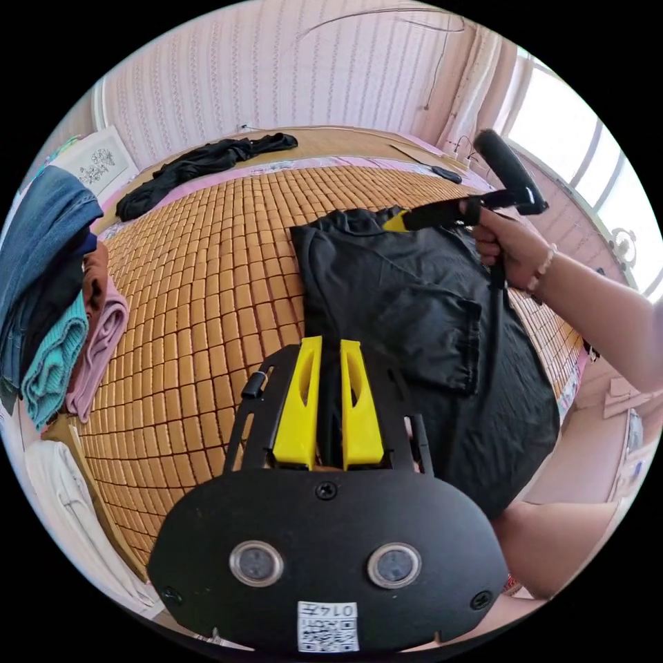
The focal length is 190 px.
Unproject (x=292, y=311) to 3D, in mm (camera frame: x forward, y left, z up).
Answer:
(278, 61, 39)

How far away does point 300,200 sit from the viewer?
0.405 metres

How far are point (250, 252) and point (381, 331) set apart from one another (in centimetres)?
26.8

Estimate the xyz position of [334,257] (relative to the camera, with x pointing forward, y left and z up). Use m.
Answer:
(0.321, -0.001, 0.141)

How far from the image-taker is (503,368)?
0.273 meters

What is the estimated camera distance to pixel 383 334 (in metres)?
0.274

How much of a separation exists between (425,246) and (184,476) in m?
0.581

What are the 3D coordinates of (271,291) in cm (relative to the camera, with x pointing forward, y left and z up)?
(28.7, 9.8, 7.2)

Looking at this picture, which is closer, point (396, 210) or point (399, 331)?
point (399, 331)

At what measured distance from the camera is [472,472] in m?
0.203

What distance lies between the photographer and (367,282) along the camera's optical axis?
0.309 meters

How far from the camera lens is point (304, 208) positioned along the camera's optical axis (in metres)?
0.389

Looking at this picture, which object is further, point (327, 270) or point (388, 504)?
point (327, 270)

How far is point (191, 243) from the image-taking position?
1.047 feet

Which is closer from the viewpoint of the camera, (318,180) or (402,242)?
(402,242)

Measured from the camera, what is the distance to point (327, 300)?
0.282m

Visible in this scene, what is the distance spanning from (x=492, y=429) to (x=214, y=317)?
0.472 meters

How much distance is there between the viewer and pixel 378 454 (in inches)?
2.39

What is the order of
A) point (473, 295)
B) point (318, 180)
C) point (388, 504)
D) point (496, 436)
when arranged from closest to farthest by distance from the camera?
point (388, 504) → point (496, 436) → point (473, 295) → point (318, 180)

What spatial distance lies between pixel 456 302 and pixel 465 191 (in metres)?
0.793

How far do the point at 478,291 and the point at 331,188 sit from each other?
457mm

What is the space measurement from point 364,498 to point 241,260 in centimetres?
36.5

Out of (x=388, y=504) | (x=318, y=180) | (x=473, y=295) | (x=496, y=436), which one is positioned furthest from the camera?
(x=318, y=180)
